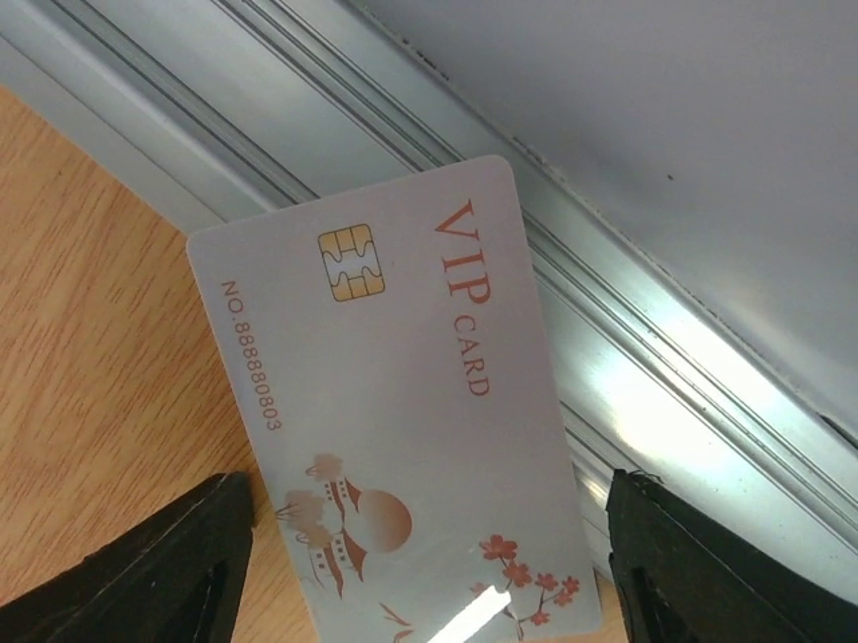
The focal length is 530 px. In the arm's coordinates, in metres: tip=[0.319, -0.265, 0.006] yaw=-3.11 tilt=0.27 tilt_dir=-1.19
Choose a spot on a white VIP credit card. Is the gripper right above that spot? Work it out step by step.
White VIP credit card: at (377, 315)
Going straight down, the gripper lands at: (428, 504)
Offset right in the image ≈ -0.009 m
Offset up in the image ≈ 0.035 m
Image right, in the arm's axes = (cos(yaw), sin(yaw)) = (cos(-3.11), sin(-3.11)) = (-1.000, -0.032)
Image up, in the arm's axes = (-sin(yaw), cos(yaw)) = (0.032, -1.000)
Move = offset right × image right + offset up × image up = -0.009 × (-1.000, -0.032) + 0.035 × (0.032, -1.000) = (0.010, -0.035) m
Target = tip + move = (0.319, -0.265) + (0.010, -0.035) = (0.329, -0.300) m
Length of the move = √(0.010² + (-0.035)²) = 0.036 m
Lined up (within 0.02 m)? 0.036 ≥ 0.02, so no
